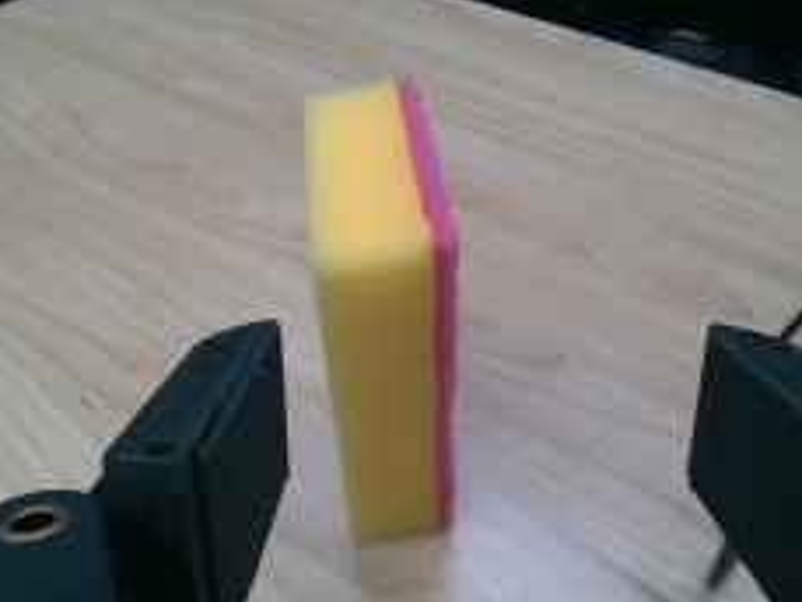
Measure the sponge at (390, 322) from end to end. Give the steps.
Actual span ≈ 12.4 cm
Edges: (369, 86), (410, 536)
Span in pixels = √((410 - 369)² + (536 - 86)²) = 452 px
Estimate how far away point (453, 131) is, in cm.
38.1
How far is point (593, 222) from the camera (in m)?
0.33
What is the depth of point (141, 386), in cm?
27.0
